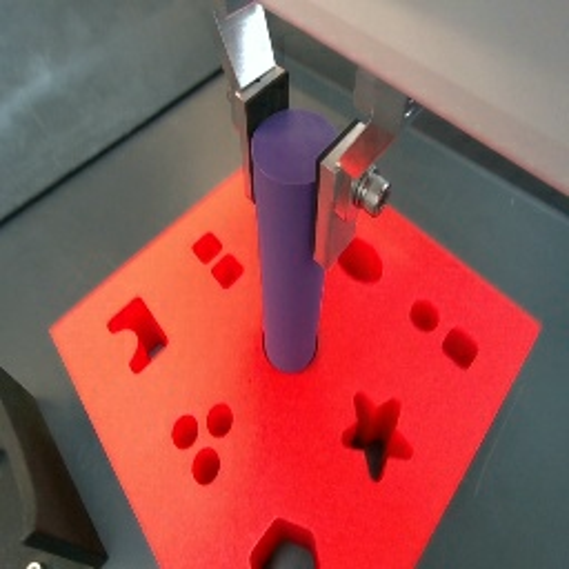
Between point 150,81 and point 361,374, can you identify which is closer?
point 361,374

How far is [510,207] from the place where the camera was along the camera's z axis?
13.13 inches

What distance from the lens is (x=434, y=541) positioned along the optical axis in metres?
0.209

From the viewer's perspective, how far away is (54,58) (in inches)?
15.38

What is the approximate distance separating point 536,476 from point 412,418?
0.102m

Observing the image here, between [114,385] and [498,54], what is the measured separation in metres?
0.222

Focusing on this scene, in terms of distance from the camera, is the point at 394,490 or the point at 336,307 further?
the point at 336,307

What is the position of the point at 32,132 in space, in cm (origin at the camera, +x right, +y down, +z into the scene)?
(-27.1, -12.6, 37.9)

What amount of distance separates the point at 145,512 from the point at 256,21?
18.0cm

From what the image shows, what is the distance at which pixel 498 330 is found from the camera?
21.7 centimetres

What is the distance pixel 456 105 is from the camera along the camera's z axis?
7.1 centimetres

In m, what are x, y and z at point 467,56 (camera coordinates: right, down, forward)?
(0.036, -0.033, 0.066)

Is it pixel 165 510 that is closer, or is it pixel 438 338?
pixel 165 510

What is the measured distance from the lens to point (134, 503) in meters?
0.182

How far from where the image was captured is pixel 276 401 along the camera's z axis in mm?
205

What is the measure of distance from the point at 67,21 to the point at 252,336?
0.381 m

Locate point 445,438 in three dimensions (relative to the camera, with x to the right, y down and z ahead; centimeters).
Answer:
(9.2, 6.4, 18.9)

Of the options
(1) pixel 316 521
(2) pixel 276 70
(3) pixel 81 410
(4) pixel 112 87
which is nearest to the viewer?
(2) pixel 276 70

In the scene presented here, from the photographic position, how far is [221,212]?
280mm

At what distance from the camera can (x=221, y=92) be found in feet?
1.517

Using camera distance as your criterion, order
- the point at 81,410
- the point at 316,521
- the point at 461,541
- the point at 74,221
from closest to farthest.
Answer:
the point at 316,521 → the point at 461,541 → the point at 81,410 → the point at 74,221

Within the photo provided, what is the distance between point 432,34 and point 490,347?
0.187 meters

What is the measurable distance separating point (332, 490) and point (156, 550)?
0.091 metres
